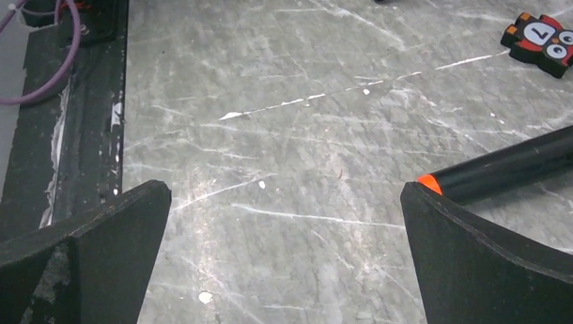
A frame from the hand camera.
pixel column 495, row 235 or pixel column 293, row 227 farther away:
Pixel column 293, row 227.
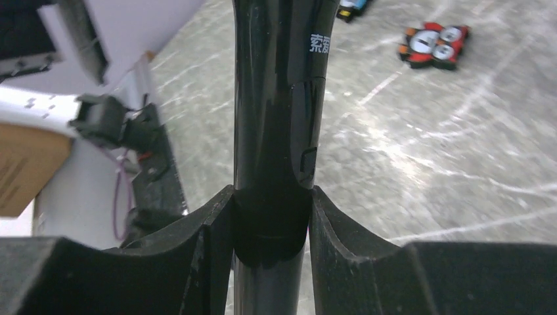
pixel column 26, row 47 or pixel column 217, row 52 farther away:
Pixel column 217, row 52.
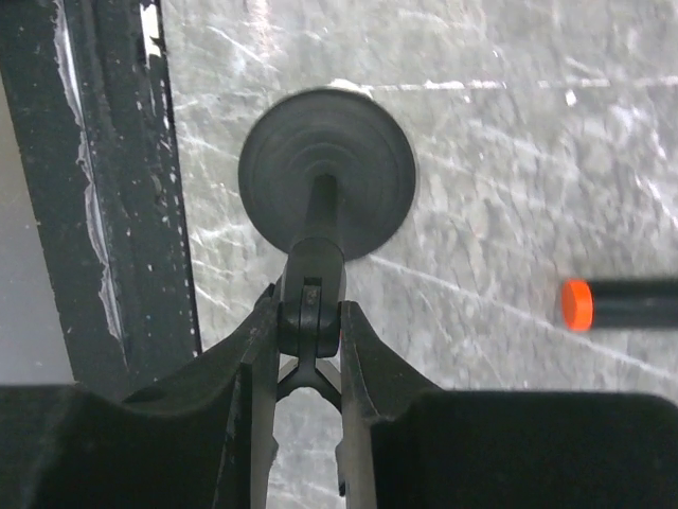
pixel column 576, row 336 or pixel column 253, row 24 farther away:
Pixel column 576, row 336.
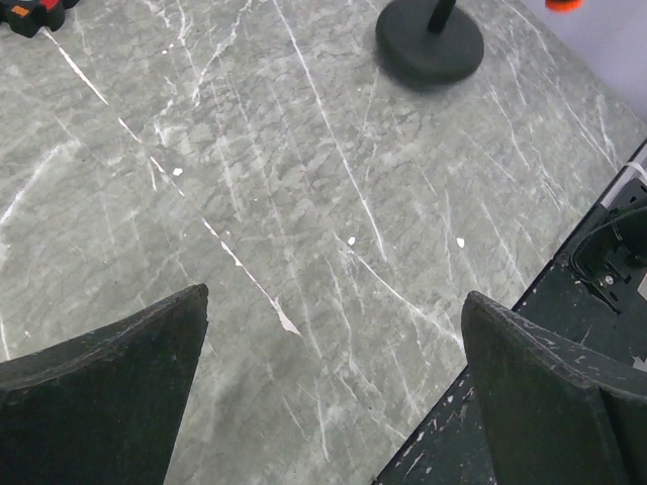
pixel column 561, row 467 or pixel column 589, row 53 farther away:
Pixel column 589, row 53.
